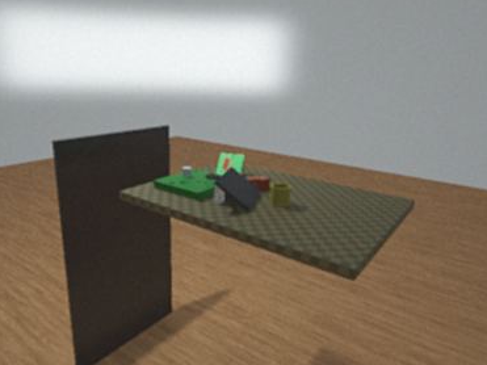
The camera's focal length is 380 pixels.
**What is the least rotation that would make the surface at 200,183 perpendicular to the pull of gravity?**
1 deg

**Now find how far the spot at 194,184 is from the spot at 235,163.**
263 mm

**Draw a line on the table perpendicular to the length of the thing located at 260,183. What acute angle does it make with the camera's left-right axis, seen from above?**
73 deg

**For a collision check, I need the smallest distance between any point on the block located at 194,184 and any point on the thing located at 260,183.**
40 mm

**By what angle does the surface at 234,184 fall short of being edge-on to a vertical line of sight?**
55 deg

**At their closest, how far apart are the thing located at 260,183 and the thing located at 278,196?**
103 mm

